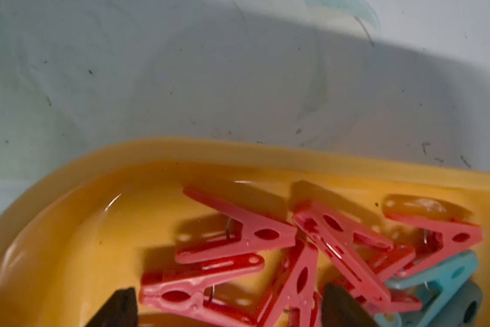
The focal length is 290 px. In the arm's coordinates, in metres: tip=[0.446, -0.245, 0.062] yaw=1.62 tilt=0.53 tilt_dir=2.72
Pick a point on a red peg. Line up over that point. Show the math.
Red peg: pixel (290, 291)
Going straight down, the gripper lands at: (208, 244)
Error right in the image: about 0.038 m
Error up in the image: about -0.024 m
Image right, in the arm's axes = (cos(yaw), sin(yaw)) = (cos(1.62), sin(1.62)) = (-0.049, 0.999)
Image up, in the arm's axes = (-sin(yaw), cos(yaw)) = (-0.999, -0.049)
Move = error right * image right + error up * image up = 0.038 * (-0.049, 0.999) + (-0.024) * (-0.999, -0.049) = (0.022, 0.039) m
Target = tip + move = (0.446, -0.245) + (0.022, 0.039) = (0.468, -0.206) m
Length of the move = sqrt(0.022^2 + 0.039^2) = 0.045 m
Lined up already (within 0.02 m)? 0.045 >= 0.02, so no
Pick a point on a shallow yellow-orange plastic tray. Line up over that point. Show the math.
Shallow yellow-orange plastic tray: pixel (97, 224)
Going straight down, the gripper lands at: (208, 244)
Error right in the image: about -0.047 m
Error up in the image: about 0.011 m
Image right, in the arm's axes = (cos(yaw), sin(yaw)) = (cos(1.62), sin(1.62)) = (-0.049, 0.999)
Image up, in the arm's axes = (-sin(yaw), cos(yaw)) = (-0.999, -0.049)
Move = error right * image right + error up * image up = -0.047 * (-0.049, 0.999) + 0.011 * (-0.999, -0.049) = (-0.009, -0.047) m
Target = tip + move = (0.446, -0.245) + (-0.009, -0.047) = (0.437, -0.292) m
Length of the move = sqrt((-0.009)^2 + (-0.047)^2) = 0.048 m
Lined up already (within 0.02 m)? 0.048 >= 0.02, so no
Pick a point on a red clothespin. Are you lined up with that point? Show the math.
Red clothespin: pixel (261, 233)
Going straight down, the gripper lands at: (208, 244)
Error right in the image: about 0.024 m
Error up in the image: about 0.002 m
Image right, in the arm's axes = (cos(yaw), sin(yaw)) = (cos(1.62), sin(1.62)) = (-0.049, 0.999)
Image up, in the arm's axes = (-sin(yaw), cos(yaw)) = (-0.999, -0.049)
Move = error right * image right + error up * image up = 0.024 * (-0.049, 0.999) + 0.002 * (-0.999, -0.049) = (-0.003, 0.024) m
Target = tip + move = (0.446, -0.245) + (-0.003, 0.024) = (0.443, -0.221) m
Length of the move = sqrt((-0.003)^2 + 0.024^2) = 0.024 m
Lined up (within 0.02 m)? 0.024 >= 0.02, so no
